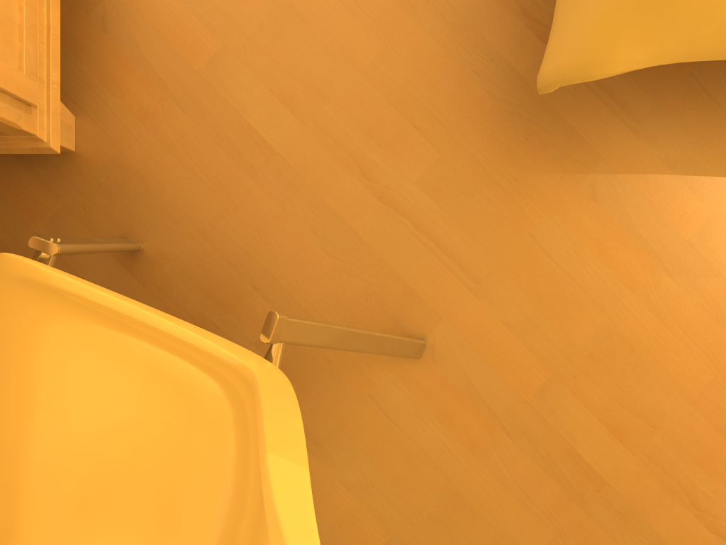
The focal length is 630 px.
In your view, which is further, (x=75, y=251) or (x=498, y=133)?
(x=498, y=133)

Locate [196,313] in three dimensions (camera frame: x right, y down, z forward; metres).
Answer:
(-0.28, 0.07, 1.08)

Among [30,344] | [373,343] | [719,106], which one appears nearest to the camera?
[30,344]

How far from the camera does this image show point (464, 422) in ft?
3.54

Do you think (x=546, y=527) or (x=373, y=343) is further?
(x=546, y=527)

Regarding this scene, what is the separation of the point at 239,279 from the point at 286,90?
333 millimetres

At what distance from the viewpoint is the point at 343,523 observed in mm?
1078

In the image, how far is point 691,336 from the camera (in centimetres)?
108

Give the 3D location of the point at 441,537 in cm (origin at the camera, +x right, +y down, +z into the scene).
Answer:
(13, 45, 108)

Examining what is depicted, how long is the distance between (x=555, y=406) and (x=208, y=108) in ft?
2.57

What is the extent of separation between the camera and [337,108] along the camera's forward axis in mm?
1078

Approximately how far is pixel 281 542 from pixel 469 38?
939 millimetres

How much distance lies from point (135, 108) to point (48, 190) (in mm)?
205

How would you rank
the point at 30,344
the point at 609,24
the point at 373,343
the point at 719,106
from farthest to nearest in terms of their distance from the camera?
the point at 719,106 > the point at 373,343 > the point at 609,24 > the point at 30,344

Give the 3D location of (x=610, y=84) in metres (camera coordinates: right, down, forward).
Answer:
(0.42, -0.32, 1.08)

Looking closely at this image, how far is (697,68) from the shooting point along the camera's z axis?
1.08 metres

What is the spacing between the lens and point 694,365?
1.08 m

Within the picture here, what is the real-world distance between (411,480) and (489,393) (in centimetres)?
20

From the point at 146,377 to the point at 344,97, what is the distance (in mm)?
618

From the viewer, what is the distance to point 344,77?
1.08 metres

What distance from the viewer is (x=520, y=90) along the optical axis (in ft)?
3.54

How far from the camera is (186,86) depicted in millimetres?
1078

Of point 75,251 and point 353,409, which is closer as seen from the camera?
point 75,251
